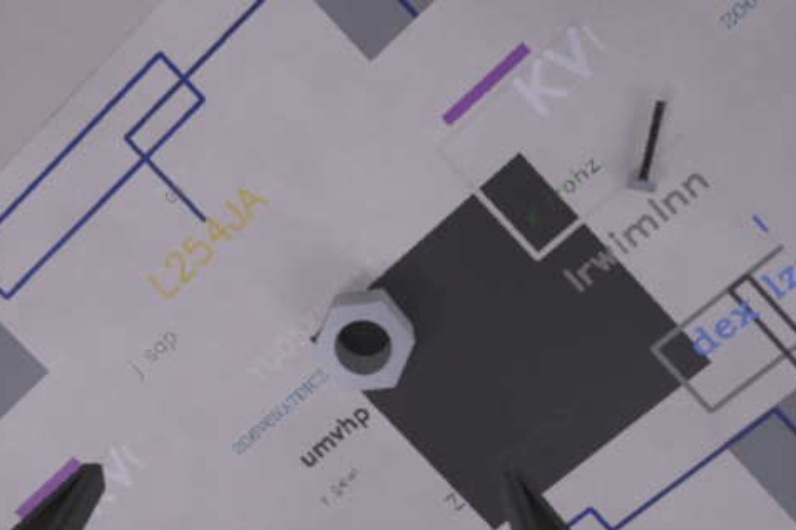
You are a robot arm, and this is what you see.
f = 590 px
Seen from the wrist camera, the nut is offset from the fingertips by 14 mm to the right.
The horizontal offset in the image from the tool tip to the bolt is 113 mm to the right.
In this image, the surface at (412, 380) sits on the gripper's right.
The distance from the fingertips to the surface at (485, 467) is 145 mm.
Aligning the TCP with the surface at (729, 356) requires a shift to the right.
